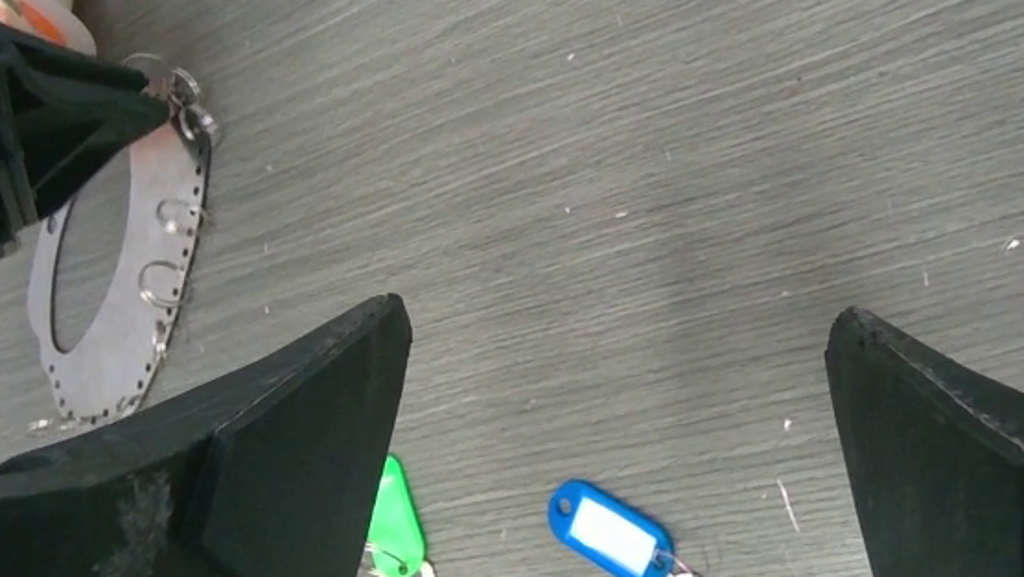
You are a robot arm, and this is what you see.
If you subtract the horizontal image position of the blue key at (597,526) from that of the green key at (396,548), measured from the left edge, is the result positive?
no
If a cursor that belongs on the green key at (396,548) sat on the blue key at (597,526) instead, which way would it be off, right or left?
right
